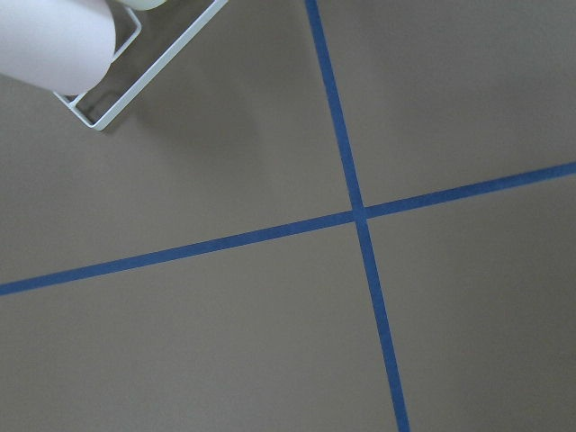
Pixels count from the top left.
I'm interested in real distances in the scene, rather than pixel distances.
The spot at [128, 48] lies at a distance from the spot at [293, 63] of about 14.1 centimetres.
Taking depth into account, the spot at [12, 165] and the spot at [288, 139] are 24.2 centimetres apart.
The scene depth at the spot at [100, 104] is 35.7 centimetres.
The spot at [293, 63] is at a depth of 35.2 centimetres.
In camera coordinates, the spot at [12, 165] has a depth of 36.3 centimetres.
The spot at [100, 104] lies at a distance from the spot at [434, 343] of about 34.6 centimetres.
